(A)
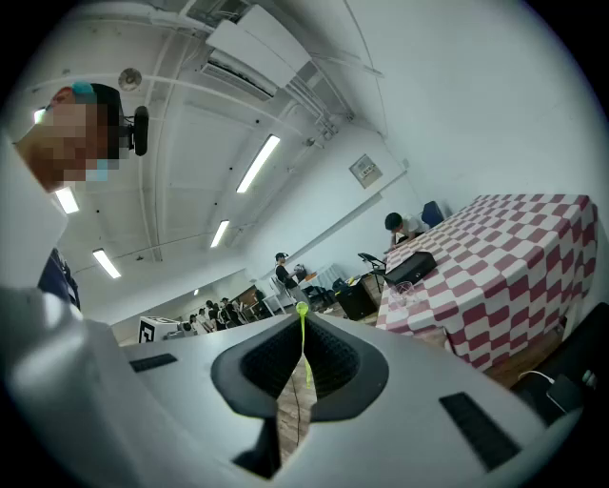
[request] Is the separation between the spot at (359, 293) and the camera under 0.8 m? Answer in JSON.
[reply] {"answer": false}
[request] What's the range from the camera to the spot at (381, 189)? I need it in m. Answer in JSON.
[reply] {"answer_m": 2.49}
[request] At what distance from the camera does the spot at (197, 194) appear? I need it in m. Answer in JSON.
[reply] {"answer_m": 2.54}
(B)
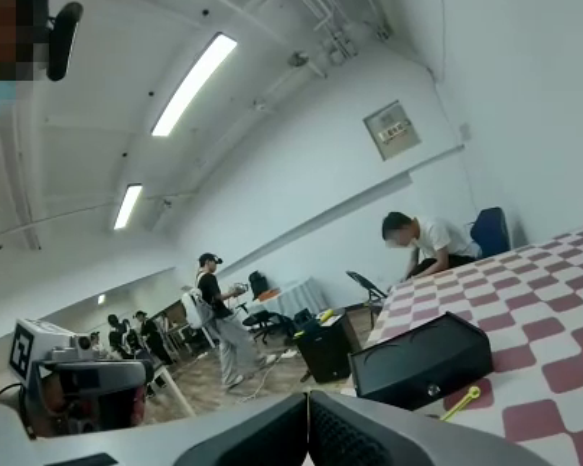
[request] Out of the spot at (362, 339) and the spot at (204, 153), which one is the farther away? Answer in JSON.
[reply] {"answer": "spot at (204, 153)"}
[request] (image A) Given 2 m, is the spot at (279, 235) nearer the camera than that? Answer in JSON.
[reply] {"answer": false}
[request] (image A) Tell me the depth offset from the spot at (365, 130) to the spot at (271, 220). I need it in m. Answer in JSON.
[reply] {"answer_m": 1.87}
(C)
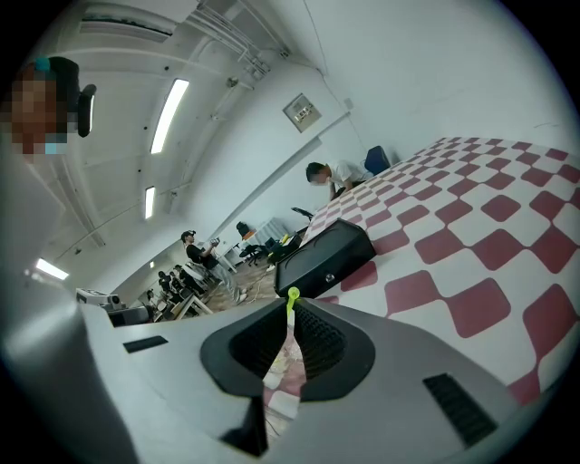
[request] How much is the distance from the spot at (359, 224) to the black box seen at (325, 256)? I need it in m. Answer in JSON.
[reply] {"answer_m": 0.23}
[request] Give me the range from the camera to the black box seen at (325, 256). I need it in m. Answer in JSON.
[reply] {"answer_m": 0.29}
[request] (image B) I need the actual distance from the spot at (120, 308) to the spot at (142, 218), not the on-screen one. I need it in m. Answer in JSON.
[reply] {"answer_m": 2.85}
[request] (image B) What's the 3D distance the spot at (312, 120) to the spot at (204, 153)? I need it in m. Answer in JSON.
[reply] {"answer_m": 1.79}
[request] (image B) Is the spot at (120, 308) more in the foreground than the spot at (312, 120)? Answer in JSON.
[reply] {"answer": false}
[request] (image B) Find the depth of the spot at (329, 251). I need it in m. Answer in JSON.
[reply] {"answer_m": 3.00}
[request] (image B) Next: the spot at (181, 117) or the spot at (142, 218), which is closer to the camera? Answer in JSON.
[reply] {"answer": "spot at (181, 117)"}
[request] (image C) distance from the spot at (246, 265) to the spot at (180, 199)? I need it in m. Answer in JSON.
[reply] {"answer_m": 3.15}
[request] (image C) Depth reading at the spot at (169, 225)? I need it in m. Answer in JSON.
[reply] {"answer_m": 3.84}
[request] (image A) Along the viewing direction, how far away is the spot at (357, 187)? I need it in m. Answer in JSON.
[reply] {"answer_m": 2.73}
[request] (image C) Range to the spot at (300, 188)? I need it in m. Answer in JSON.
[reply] {"answer_m": 2.68}
